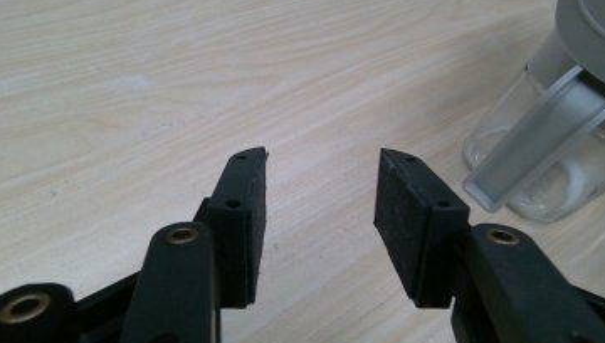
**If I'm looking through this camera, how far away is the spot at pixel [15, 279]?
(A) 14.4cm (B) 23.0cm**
A

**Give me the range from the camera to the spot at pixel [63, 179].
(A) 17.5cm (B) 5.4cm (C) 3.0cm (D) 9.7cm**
A

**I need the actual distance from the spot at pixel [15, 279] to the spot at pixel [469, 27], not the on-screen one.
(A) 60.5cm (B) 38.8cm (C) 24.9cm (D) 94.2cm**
B

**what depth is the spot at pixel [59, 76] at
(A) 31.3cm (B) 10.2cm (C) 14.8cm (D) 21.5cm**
D

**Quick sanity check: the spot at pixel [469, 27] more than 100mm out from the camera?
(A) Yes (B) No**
A

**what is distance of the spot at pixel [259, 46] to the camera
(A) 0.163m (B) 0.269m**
B

